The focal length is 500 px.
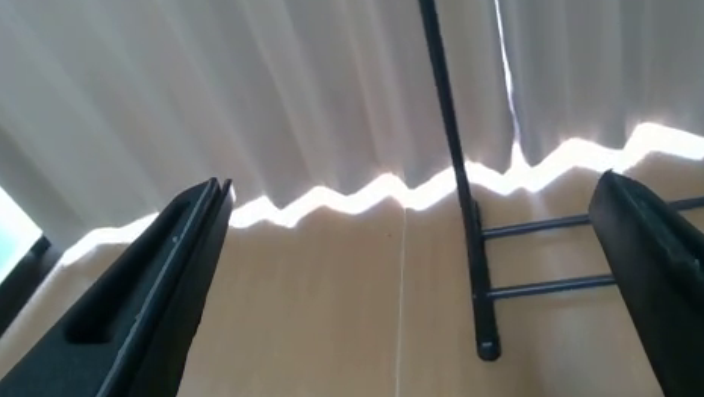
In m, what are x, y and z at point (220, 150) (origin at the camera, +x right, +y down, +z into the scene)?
(-0.338, -0.124, 1.307)

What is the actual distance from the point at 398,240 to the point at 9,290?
114.3 centimetres

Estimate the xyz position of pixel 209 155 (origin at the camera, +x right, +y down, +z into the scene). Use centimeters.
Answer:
(-36.9, -11.3, 132.1)

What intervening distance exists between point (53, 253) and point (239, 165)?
74.7 cm

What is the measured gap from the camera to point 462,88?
43.97 inches

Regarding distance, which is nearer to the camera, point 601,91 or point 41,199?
point 601,91

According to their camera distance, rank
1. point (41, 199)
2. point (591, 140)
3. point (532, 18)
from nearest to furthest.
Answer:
point (532, 18) < point (591, 140) < point (41, 199)

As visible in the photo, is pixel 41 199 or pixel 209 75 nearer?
pixel 209 75

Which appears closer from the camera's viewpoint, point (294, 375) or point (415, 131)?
point (294, 375)

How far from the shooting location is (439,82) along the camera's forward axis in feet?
2.525

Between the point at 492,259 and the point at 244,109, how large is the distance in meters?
0.671

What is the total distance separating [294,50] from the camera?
3.567ft

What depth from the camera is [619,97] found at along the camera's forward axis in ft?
3.465

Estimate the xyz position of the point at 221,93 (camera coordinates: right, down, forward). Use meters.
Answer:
(-0.301, -0.245, 1.181)

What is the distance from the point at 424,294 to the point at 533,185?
0.388 meters

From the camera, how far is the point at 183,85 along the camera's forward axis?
118.4 centimetres

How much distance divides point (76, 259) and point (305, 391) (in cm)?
100.3

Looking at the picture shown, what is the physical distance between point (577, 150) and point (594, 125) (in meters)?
0.076

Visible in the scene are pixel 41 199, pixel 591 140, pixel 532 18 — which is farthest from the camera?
pixel 41 199

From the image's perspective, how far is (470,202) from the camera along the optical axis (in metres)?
0.914

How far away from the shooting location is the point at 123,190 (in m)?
1.471

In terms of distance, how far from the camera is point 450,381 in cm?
87.3

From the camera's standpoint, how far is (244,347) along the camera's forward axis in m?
1.101
